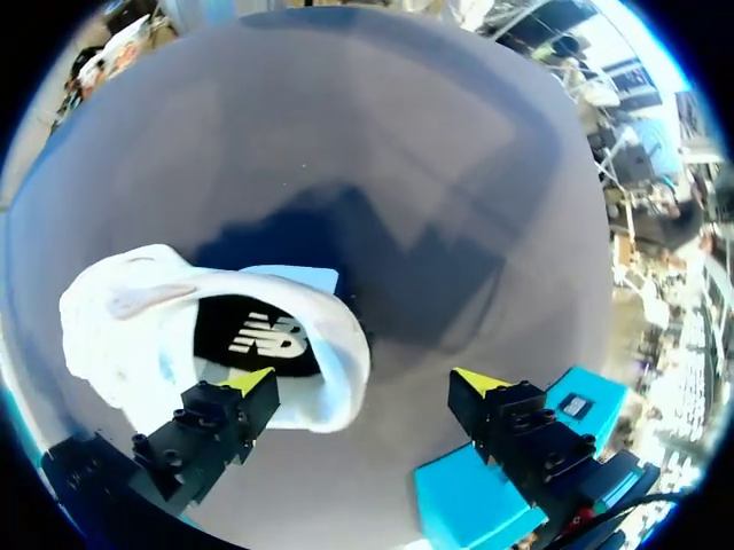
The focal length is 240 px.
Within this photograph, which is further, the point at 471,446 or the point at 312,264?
the point at 471,446

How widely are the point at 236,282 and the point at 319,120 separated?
0.166 metres

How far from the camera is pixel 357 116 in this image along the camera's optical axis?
19.0 cm

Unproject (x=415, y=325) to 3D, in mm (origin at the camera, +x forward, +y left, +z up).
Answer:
(220, -47, -42)

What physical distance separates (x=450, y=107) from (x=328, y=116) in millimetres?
143

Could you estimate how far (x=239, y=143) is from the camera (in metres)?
0.166

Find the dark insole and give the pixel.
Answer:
(260,337)

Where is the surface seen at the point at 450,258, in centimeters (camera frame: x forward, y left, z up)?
(22.3, -8.2, 2.2)

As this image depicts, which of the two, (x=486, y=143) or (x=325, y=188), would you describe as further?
(x=486, y=143)

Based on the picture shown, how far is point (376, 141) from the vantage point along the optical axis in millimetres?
196

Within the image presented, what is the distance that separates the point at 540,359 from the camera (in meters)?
0.280

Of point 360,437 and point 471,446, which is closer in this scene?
point 360,437

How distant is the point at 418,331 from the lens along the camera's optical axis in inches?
8.71

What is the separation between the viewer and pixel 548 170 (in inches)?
10.33

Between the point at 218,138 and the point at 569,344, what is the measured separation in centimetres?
56.7

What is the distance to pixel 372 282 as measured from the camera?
0.206 metres

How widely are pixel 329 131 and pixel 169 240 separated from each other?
17.2 centimetres

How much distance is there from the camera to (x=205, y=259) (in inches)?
6.65
